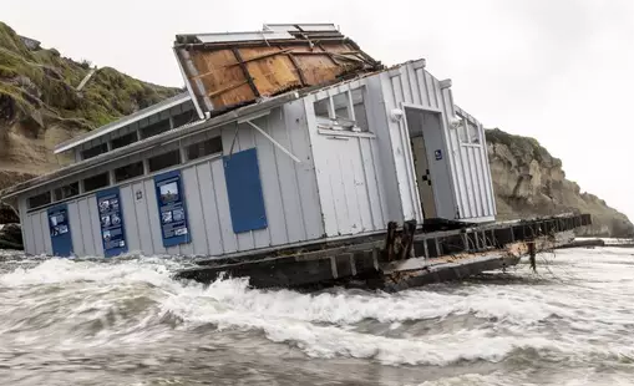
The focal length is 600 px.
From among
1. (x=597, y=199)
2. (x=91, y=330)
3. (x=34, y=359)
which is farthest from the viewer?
(x=597, y=199)

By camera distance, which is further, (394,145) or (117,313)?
(394,145)

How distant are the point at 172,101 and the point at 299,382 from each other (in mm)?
16366

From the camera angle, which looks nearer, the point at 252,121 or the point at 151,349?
the point at 151,349

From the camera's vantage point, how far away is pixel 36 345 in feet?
20.4

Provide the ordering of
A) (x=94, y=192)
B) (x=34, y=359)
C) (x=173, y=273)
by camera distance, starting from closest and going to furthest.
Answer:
(x=34, y=359)
(x=173, y=273)
(x=94, y=192)

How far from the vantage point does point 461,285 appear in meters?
11.8

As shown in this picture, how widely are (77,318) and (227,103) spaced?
9.50m

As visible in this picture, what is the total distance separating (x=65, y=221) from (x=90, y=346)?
44.2 feet

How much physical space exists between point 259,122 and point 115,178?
5348mm

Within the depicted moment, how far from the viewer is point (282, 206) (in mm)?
13219

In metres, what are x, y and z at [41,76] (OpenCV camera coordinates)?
(-17.55, -7.43, 38.42)

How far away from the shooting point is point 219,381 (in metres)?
4.76

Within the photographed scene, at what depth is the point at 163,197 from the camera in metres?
15.2

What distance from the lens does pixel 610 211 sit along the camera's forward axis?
62310mm

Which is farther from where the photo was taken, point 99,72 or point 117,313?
point 99,72

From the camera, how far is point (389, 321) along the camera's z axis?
7889 millimetres

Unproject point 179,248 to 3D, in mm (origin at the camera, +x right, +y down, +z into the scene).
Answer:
(-3434, 1388, 15122)

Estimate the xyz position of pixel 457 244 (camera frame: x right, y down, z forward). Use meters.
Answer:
(2.99, 1.10, 12.89)

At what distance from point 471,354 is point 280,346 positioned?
1.89m

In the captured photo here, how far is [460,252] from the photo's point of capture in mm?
12792

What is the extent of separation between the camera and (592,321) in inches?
287

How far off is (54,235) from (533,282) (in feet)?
46.7
